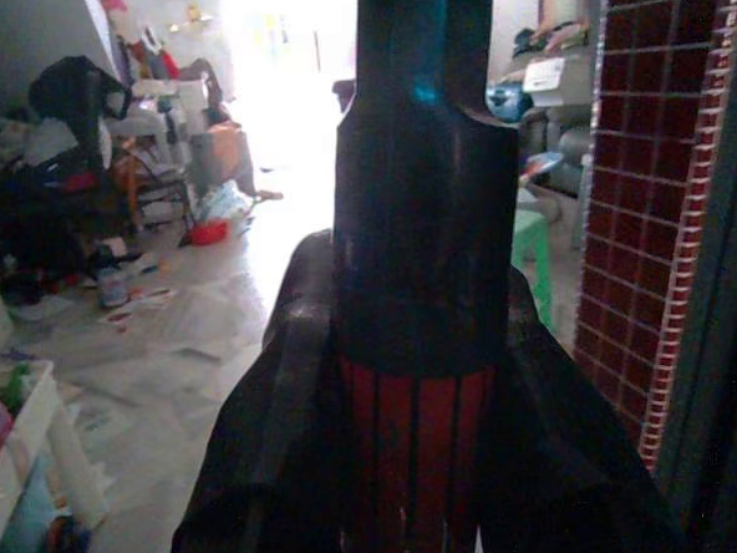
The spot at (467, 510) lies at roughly 7 cm from the camera.
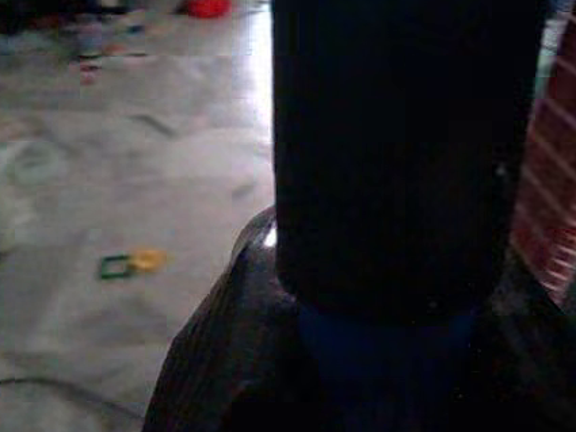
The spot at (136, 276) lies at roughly 124 cm from the camera.
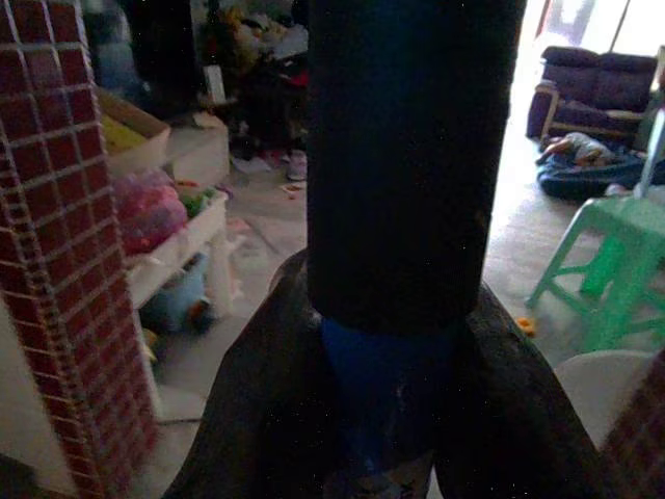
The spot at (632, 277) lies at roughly 112 cm from the camera.
